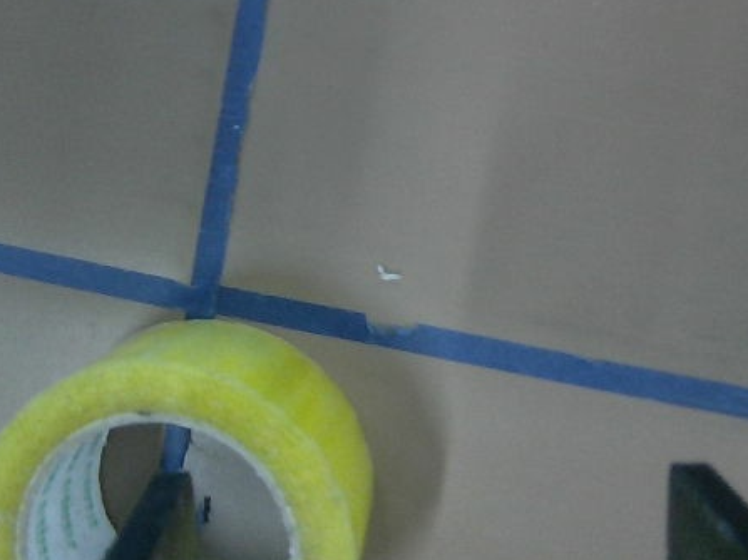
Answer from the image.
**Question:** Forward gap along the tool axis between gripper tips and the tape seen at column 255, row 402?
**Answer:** 4.4 cm or so.

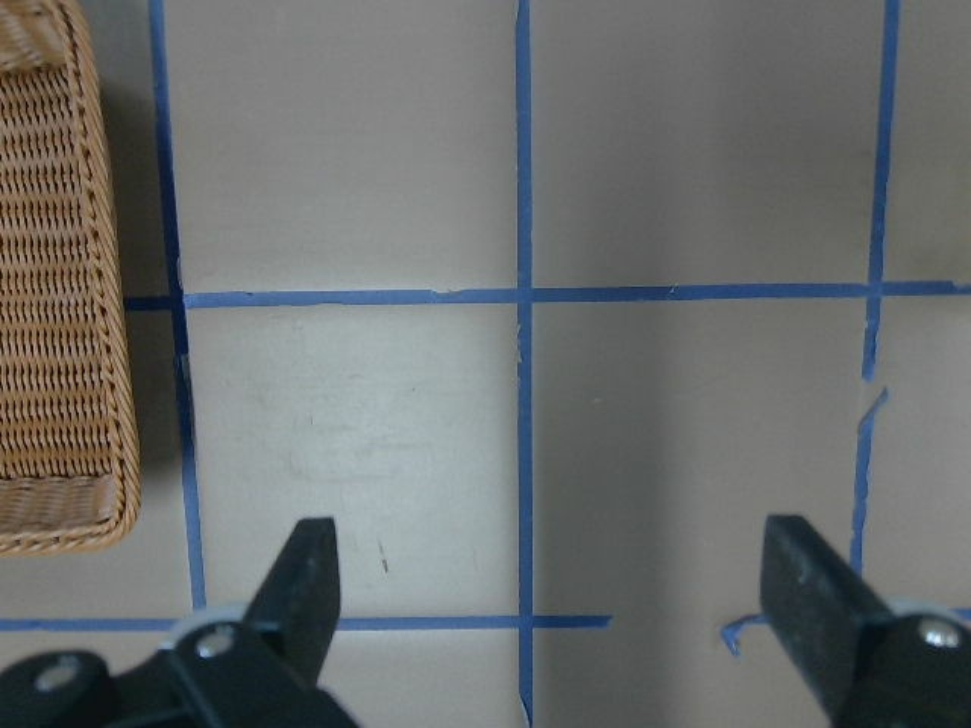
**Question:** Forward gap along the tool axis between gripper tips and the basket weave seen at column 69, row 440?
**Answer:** 30.1 cm or so.

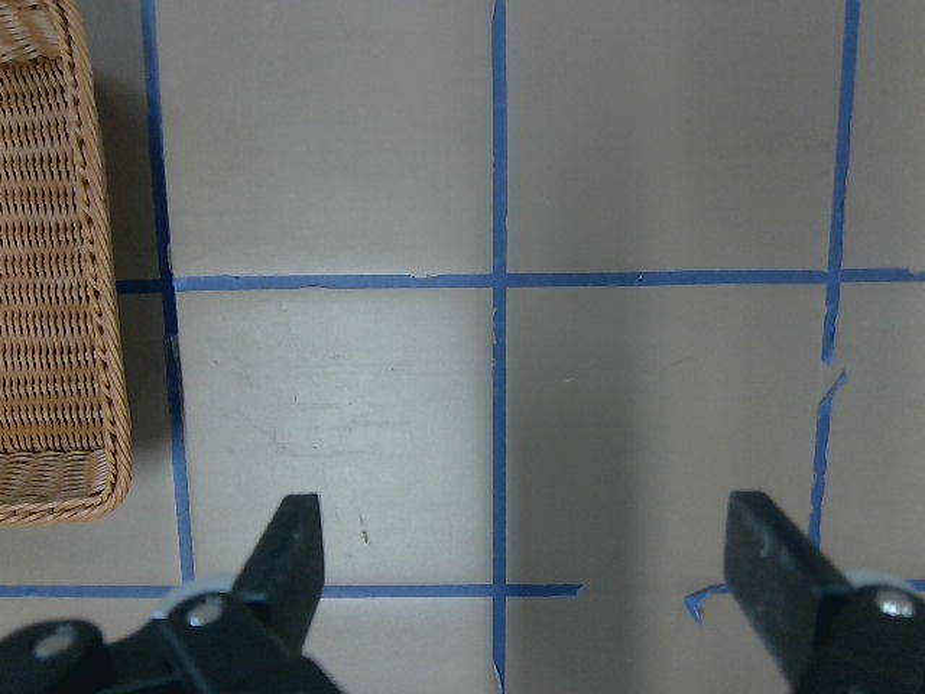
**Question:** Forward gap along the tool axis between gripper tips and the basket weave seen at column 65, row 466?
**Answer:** 28.7 cm or so.

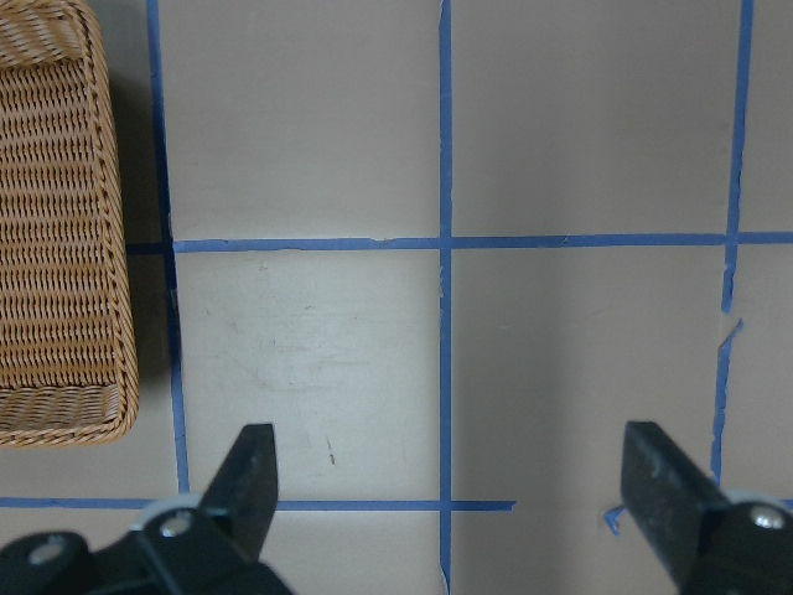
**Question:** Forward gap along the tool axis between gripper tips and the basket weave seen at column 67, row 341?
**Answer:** 31.6 cm or so.

